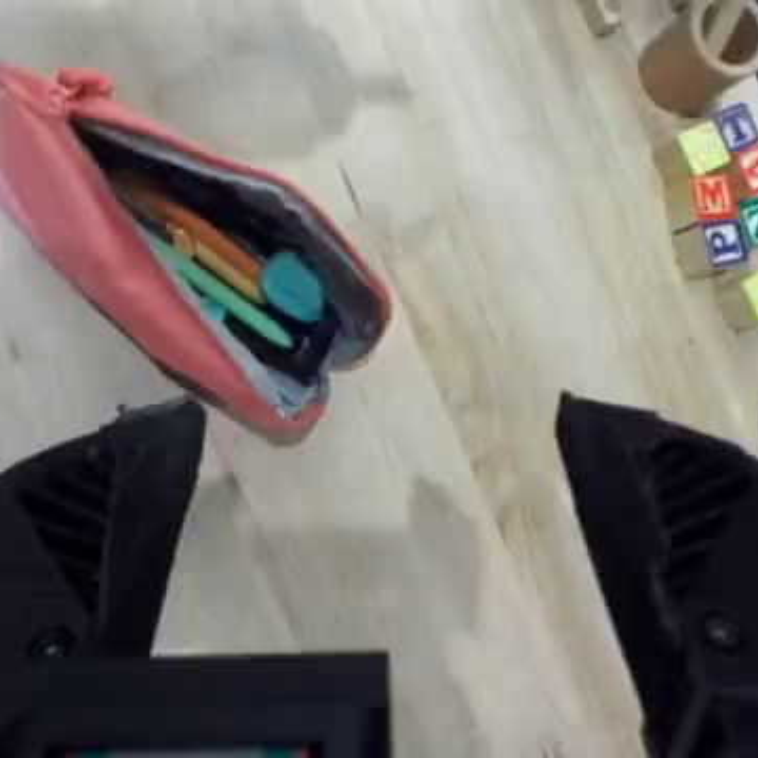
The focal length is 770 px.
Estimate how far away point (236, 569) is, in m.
0.431
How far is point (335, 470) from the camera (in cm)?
45.0
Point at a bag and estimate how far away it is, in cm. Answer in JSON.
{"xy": [41, 180], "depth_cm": 36.3}
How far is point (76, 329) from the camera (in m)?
0.423
